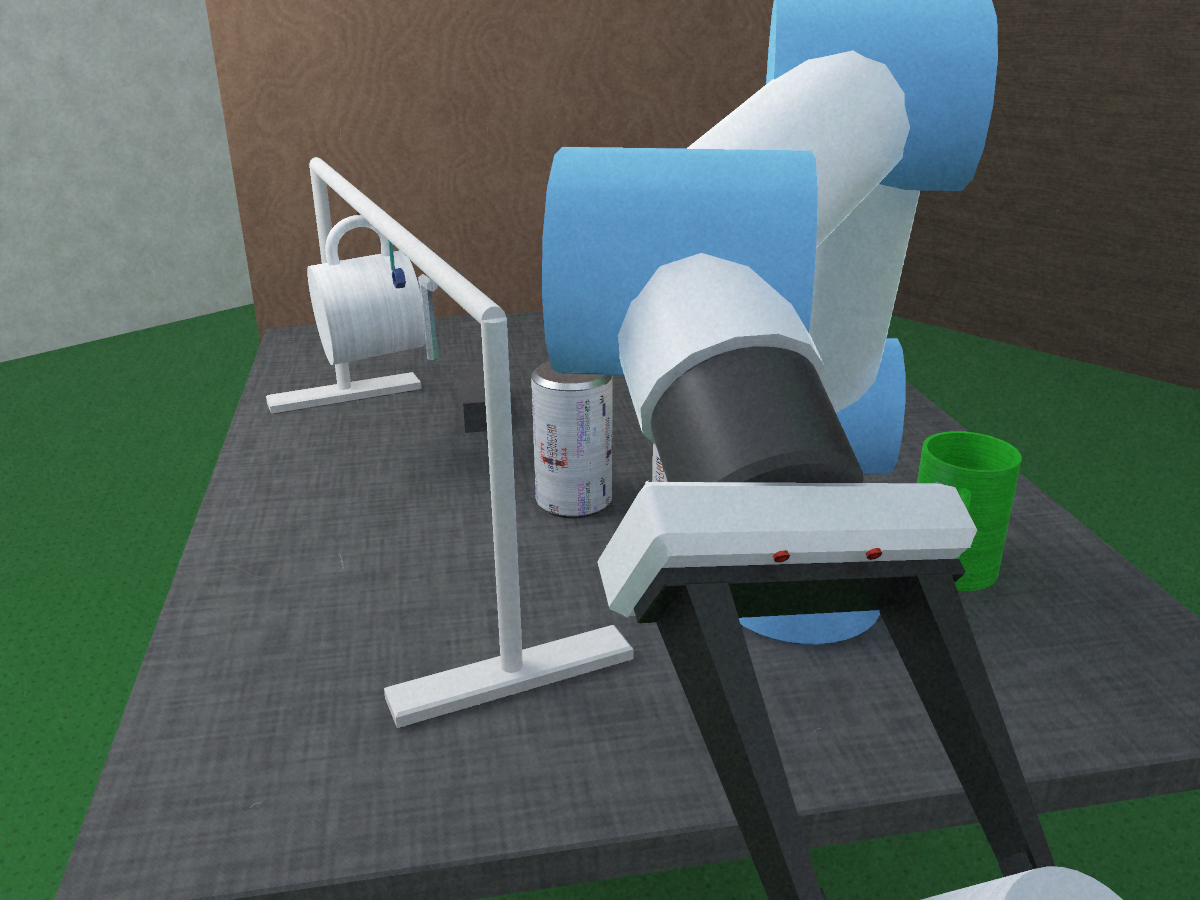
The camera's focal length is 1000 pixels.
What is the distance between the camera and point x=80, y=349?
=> 308.7 cm.
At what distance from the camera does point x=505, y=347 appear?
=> 54.4 cm.
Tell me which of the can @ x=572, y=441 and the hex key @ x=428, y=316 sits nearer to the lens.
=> The hex key.
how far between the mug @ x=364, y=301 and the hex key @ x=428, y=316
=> 17.2 cm.
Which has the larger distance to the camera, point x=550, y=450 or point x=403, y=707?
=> Point x=550, y=450.
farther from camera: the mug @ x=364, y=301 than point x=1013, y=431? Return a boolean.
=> False
